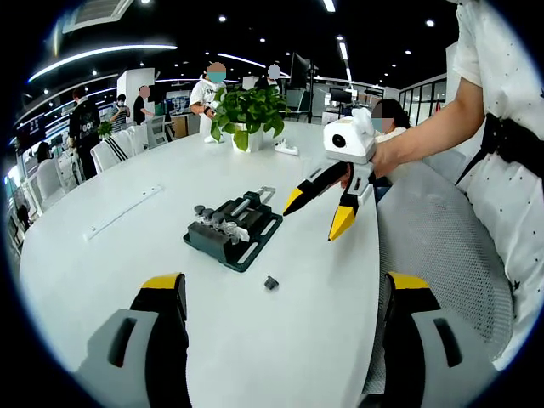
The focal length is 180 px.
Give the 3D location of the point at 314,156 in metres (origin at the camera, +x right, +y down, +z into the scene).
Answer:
(0.148, -0.188, 0.757)

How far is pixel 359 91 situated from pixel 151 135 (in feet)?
18.177

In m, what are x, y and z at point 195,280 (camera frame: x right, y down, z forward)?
(-0.126, 0.119, 0.226)

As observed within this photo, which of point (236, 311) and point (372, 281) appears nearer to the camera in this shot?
point (236, 311)

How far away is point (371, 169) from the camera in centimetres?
25.3

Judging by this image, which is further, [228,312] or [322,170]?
[322,170]

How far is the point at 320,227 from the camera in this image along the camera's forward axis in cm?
35.0

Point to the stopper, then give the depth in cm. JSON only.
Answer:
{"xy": [270, 283], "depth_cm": 22.4}

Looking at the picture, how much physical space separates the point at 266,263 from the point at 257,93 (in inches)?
25.43

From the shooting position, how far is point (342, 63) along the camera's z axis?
3.809 m

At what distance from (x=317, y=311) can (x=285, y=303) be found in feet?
0.144

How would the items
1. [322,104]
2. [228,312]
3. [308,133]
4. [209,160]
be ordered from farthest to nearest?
[322,104] → [308,133] → [209,160] → [228,312]

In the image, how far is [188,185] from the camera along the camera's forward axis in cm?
47.9

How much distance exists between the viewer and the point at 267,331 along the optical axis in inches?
6.80

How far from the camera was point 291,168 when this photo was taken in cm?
61.6

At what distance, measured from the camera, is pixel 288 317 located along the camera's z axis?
190mm

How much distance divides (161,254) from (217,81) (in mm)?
1607

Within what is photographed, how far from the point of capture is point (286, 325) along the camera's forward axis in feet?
0.591
